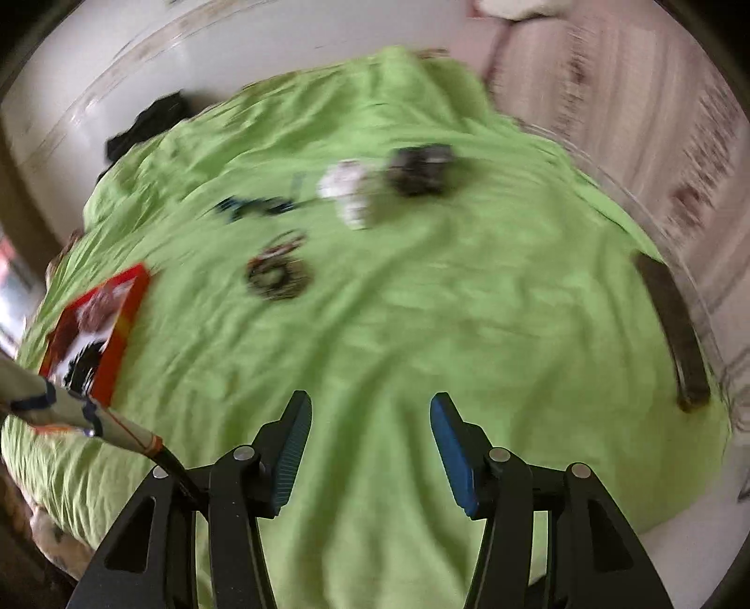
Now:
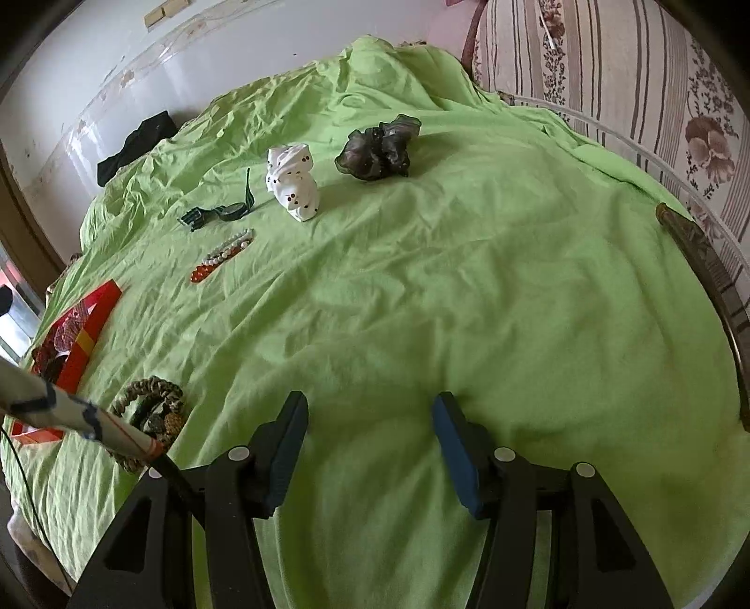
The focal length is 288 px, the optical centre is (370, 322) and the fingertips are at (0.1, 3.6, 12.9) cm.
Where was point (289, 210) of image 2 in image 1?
[351, 219]
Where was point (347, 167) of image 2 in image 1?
[391, 182]
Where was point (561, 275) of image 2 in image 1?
[558, 298]
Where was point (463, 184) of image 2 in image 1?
[491, 214]
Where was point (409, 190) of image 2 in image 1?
[447, 213]
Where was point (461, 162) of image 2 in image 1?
[487, 191]
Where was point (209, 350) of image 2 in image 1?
[299, 340]
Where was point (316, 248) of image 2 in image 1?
[384, 258]
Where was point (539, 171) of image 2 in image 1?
[549, 207]
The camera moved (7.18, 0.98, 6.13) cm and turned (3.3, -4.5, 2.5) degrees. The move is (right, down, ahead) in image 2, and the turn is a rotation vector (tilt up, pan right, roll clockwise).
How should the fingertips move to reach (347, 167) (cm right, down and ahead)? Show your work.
In image 1: (391, 182)
Lens distortion: too large to triangulate
Depth: about 28.3 cm
Right of the camera: about -2.5 cm
Down from the camera: about -17.0 cm
Offset = (right, down, depth) - fingertips = (-2.5, -17.0, 28.3) - (0.1, 3.6, 12.9) = (-2.6, -20.6, 15.4) cm
Between the fingers? no
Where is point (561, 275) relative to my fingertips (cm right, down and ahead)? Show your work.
In image 1: (558, 298)
Lens distortion: too large to triangulate
Depth: about 13.5 cm
Right of the camera: about 10.8 cm
Down from the camera: about -2.7 cm
Offset = (right, down, depth) - fingertips = (10.8, -2.7, 13.5) - (0.1, 3.6, 12.9) = (10.7, -6.3, 0.6) cm
Between the fingers? no
